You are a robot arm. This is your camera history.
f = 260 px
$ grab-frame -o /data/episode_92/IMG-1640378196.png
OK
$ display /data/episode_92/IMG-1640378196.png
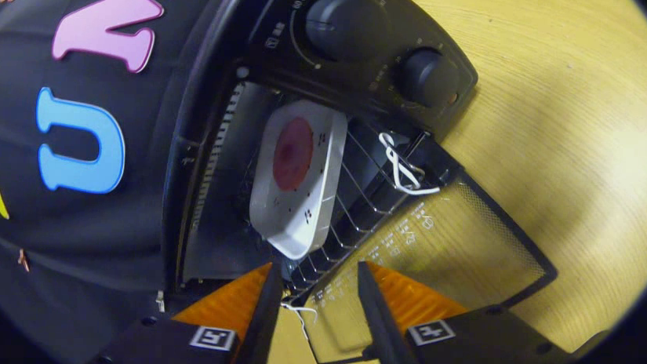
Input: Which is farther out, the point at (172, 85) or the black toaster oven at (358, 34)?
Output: The point at (172, 85) is deeper.
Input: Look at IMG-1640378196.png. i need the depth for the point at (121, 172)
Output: Roughly 54.7 centimeters from the viewpoint.
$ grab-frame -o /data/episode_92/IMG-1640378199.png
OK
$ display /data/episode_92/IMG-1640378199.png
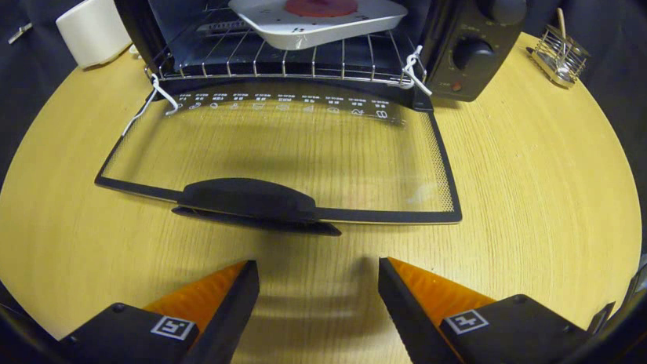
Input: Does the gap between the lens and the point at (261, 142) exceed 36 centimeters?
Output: nope
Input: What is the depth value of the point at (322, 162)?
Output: 20.4 centimeters, roughly.
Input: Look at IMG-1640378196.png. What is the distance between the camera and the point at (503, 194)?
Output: I'd say 15.8 centimeters.
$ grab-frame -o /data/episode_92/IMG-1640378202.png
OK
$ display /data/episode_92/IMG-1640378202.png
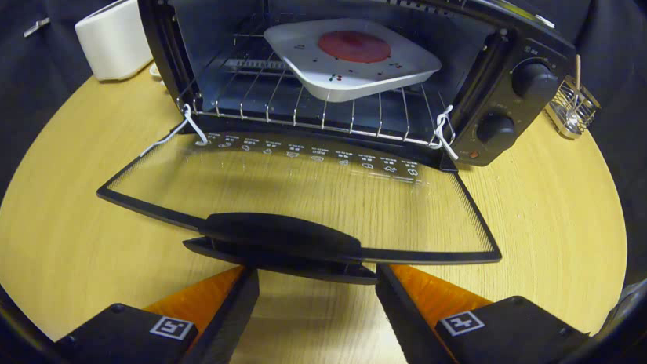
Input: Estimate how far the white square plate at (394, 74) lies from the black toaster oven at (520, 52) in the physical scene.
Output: My estimate is 11.9 centimeters.
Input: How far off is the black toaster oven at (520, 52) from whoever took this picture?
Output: Approximately 11.7 centimeters.
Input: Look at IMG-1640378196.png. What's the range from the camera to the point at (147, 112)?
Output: The depth is 49.0 centimeters.
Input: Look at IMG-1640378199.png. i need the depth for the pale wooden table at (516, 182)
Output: About 19.7 centimeters from the camera.
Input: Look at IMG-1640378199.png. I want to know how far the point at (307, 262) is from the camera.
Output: Depth: 17.4 centimeters.
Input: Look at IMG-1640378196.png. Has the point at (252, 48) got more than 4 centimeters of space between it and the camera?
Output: yep
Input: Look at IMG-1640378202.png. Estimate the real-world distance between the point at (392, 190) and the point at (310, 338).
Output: About 16.5 centimeters apart.
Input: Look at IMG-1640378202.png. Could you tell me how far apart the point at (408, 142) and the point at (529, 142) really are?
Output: Roughly 24.9 centimeters in a straight line.
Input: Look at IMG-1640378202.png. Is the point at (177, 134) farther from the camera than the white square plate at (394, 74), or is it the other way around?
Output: The point at (177, 134) is farther.
